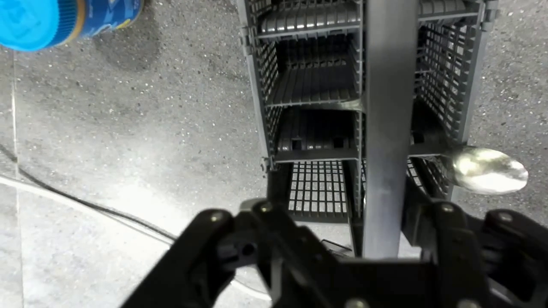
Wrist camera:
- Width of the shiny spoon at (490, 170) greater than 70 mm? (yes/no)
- no
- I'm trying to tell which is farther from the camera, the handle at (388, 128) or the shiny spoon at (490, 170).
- the shiny spoon
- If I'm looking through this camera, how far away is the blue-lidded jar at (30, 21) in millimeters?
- about 217 mm
